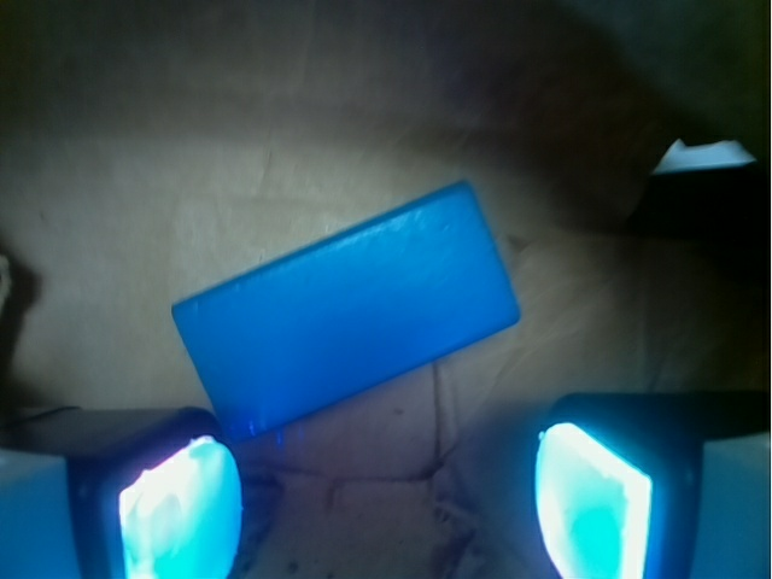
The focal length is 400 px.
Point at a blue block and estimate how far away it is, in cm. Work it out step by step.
Position in the image: (381, 298)
Edges: (200, 375), (495, 249)
Apparent size = √((495 - 200)² + (375 - 249)²) = 321 px
Physical size ≈ 6.1 cm
Depth = focal length × physical size / apparent size = 400 × 6.1 / 321 = 7.6 cm
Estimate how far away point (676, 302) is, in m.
0.094
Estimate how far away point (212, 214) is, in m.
0.088
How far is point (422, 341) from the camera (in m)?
0.075
